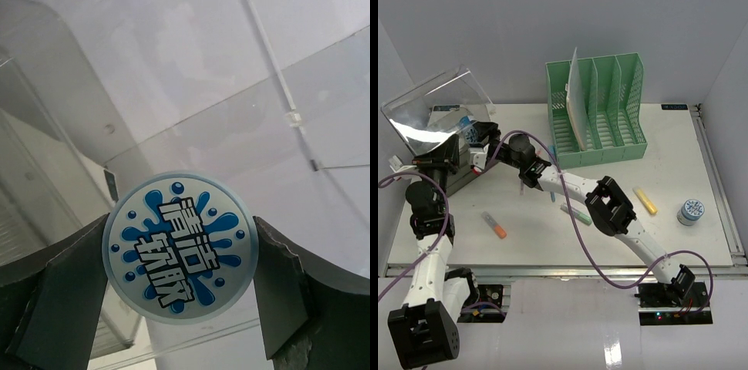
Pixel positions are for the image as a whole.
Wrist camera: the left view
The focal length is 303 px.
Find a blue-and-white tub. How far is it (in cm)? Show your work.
Location: (179, 231)
Endpoints: (120, 201), (239, 297)
Apparent span = √((239 - 120)² + (297 - 201)²) = 153 px
Actual span ≈ 6.0 cm
Depth = focal length × actual span / apparent span = 303 × 6.0 / 153 = 11.9 cm
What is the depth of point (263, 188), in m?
0.487
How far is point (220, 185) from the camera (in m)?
0.116
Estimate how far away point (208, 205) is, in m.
0.115
